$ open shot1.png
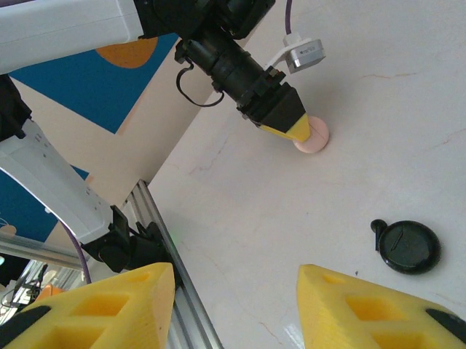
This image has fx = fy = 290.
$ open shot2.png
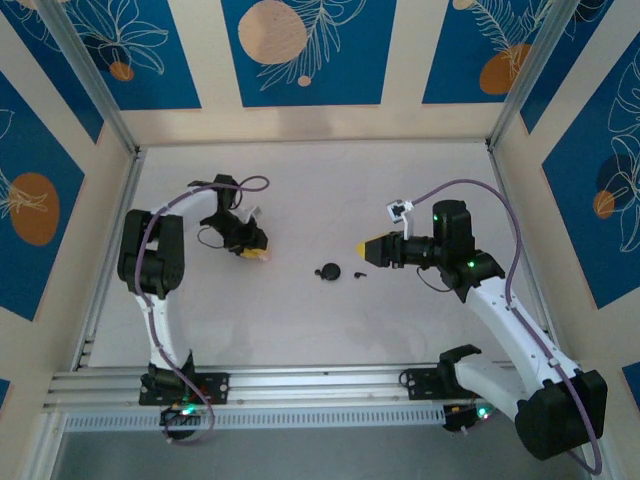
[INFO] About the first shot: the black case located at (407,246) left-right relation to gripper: right
